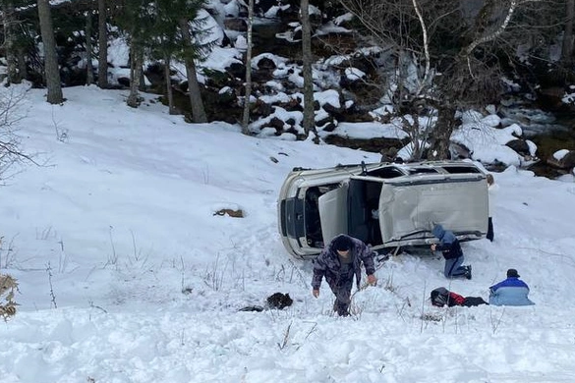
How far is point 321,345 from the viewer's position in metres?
5.33

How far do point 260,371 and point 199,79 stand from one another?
23.9 metres

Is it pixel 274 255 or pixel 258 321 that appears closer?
pixel 258 321

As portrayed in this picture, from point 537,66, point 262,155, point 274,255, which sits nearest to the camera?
point 274,255

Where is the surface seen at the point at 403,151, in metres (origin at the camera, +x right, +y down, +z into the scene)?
(4.04, -1.38, 21.87)

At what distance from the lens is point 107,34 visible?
26410 millimetres

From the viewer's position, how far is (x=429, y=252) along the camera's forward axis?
1242 centimetres

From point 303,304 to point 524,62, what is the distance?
24.2m

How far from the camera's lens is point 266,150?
19.9 m

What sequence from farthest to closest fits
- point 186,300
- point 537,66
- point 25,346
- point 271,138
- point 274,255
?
point 537,66 > point 271,138 > point 274,255 > point 186,300 > point 25,346

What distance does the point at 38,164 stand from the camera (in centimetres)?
1459

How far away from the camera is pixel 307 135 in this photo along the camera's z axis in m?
23.1

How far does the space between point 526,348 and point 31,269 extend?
8132mm

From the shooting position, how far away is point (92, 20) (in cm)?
2761

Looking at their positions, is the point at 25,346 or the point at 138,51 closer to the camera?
the point at 25,346

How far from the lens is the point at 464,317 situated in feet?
25.1

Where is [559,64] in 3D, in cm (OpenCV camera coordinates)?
(1291, -604, 2947)

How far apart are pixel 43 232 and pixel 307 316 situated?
22.4 ft

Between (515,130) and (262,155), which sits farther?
(515,130)

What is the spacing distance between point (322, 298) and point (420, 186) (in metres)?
3.06

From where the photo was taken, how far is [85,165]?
50.0 ft

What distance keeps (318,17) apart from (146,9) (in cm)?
1216

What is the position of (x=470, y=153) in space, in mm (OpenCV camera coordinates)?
(6802, -1408, 23225)
